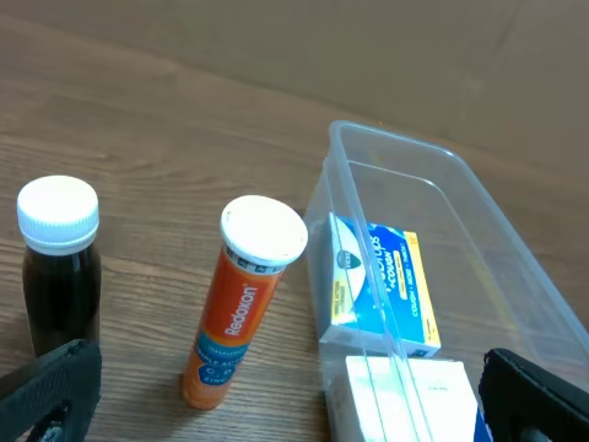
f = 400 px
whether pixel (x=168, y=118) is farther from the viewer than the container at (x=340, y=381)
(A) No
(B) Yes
B
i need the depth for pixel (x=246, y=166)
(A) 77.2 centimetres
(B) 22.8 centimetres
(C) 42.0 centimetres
C
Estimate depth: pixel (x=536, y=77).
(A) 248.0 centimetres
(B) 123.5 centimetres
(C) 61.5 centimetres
C
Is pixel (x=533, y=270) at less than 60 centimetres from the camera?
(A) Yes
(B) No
A
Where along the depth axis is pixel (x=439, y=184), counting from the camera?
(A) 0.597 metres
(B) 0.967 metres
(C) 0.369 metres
C
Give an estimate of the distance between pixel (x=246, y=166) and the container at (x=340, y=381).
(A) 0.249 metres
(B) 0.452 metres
A
